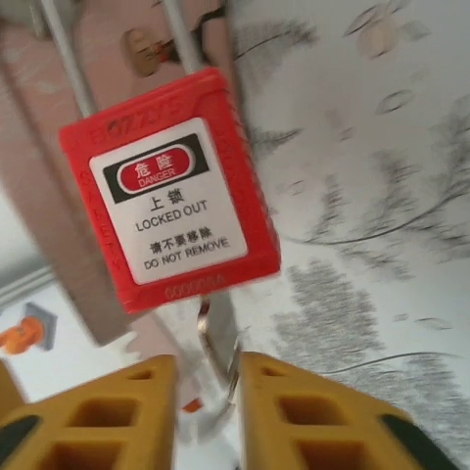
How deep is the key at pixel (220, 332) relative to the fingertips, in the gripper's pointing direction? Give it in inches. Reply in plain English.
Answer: Roughly 0.3 in ahead of the tips.
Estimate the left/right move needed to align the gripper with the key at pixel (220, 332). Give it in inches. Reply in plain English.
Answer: Approximately 0.1 in right.
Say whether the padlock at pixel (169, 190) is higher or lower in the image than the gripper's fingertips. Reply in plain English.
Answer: In the image, the padlock at pixel (169, 190) appears higher than the gripper's fingertips.
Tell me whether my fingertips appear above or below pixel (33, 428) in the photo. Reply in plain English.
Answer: In the photo, the fingertips are above pixel (33, 428).
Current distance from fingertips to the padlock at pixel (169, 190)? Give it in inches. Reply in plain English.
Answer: 1.8 in, roughly.
